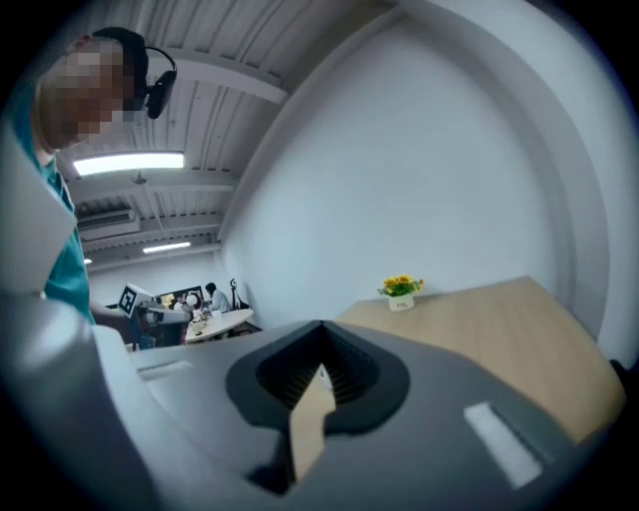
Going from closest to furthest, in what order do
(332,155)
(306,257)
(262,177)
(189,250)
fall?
(332,155) → (306,257) → (262,177) → (189,250)

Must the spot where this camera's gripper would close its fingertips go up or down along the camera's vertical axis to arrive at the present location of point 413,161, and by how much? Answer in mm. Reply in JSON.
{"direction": "up", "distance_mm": 485}

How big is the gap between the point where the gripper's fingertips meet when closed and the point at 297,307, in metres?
1.562

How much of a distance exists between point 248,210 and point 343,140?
171.3 centimetres

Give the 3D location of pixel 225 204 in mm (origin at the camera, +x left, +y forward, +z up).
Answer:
(2074, 2877, 996)

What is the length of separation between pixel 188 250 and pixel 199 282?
111.4cm

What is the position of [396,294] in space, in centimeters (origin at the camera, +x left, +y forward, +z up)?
(-34.5, 62.3, -20.4)

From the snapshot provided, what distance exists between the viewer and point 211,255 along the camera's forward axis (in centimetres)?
433.1

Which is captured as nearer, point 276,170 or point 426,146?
point 426,146

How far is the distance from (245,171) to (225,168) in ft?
2.118

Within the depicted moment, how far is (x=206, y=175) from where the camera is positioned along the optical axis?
1820 mm

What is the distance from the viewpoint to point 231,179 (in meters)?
2.111

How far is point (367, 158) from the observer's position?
29.93 inches

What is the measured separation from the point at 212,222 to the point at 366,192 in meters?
3.942

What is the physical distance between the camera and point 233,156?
1797 millimetres

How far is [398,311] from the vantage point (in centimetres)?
62.6

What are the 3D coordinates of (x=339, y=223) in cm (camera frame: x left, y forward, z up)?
(-12.9, 98.6, 17.9)

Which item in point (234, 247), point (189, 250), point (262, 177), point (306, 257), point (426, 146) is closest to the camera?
point (426, 146)

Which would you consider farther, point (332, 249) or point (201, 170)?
point (201, 170)

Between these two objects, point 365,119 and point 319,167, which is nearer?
point 365,119

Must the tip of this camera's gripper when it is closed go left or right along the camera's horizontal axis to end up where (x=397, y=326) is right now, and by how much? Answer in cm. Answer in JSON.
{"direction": "right", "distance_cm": 30.9}

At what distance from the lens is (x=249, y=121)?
1335mm

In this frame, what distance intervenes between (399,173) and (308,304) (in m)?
1.289

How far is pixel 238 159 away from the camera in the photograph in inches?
74.64

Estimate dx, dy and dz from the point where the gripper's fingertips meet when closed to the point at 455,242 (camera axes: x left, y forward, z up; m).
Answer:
(-0.611, 0.432, 0.088)

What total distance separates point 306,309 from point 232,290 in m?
2.088

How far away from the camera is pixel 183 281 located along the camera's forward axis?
3615mm
